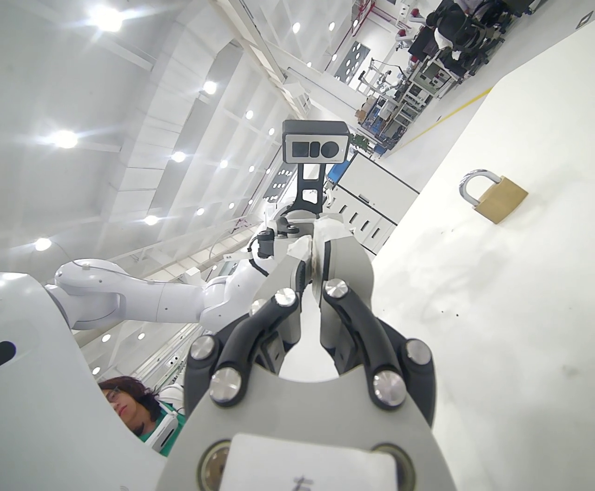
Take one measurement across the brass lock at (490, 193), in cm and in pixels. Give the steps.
Actual size ≈ 4.4 cm
Endpoints: (477, 212), (502, 176)
Size in the image = √((502 − 477)² + (212 − 176)²) = 44 px
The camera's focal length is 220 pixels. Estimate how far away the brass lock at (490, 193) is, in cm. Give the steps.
Depth = focal length × actual size ÷ size in the image = 220 × 4.4 ÷ 44 = 22.0 cm
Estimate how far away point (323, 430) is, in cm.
5.3
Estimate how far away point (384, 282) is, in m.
0.42
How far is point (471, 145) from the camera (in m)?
0.41
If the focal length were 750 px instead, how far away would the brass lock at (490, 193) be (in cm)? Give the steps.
Depth = focal length × actual size ÷ size in the image = 750 × 4.4 ÷ 44 = 75.0 cm
